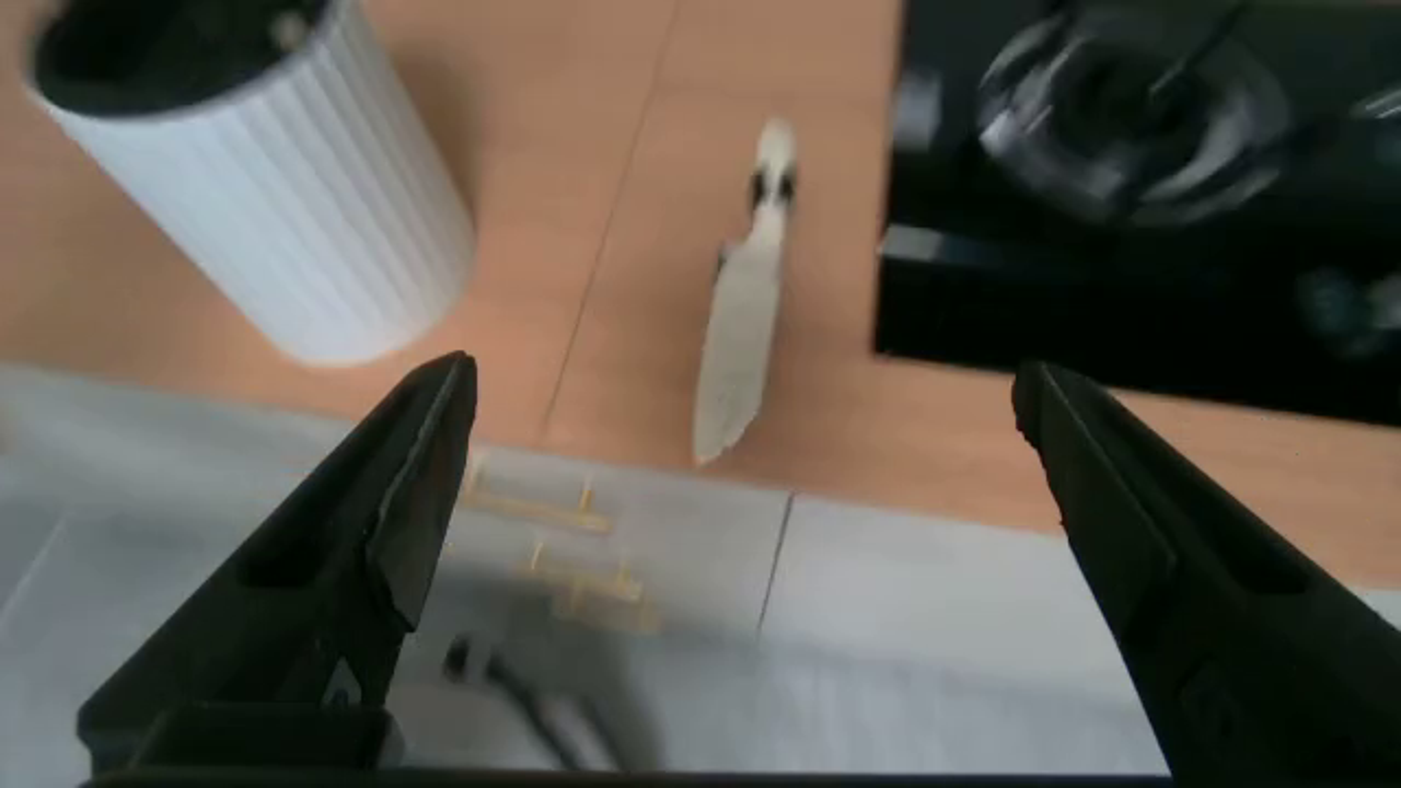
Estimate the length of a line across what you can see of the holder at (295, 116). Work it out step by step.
True size ≈ 13.6 cm
Opposite edges: (174, 237), (373, 40)
Size in the image = √((373 - 174)² + (237 - 40)²) = 280 px
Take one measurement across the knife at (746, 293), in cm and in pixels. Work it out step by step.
True size ≈ 4.5 cm
Opposite edges: (714, 288), (779, 298)
Size in the image = √((779 - 714)² + (298 - 288)²) = 66 px
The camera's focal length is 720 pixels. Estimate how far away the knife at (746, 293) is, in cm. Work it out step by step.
Distance from the camera = focal length × true size / size in the image = 720 × 4.5 / 66 = 49.1 cm
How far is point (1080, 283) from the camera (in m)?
0.49
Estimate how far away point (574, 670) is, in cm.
114.5
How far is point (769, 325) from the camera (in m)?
0.46
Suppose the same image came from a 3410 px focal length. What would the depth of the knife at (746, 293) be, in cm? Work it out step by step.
Distance from the camera = focal length × true size / size in the image = 3410 × 4.5 / 66 = 232.5 cm
